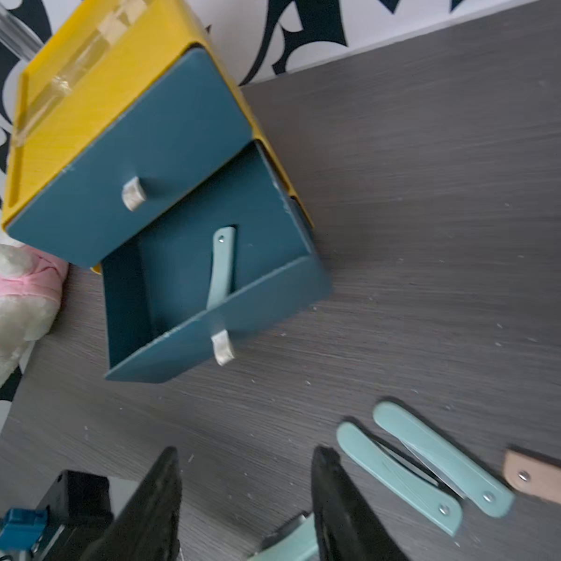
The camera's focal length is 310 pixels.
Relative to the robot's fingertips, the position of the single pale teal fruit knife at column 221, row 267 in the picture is higher.
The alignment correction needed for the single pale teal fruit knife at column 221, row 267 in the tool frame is 3 centimeters to the left and 3 centimeters down.
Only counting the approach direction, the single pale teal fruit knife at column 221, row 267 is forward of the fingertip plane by 20 centimeters.
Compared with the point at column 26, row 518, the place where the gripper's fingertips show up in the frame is higher.
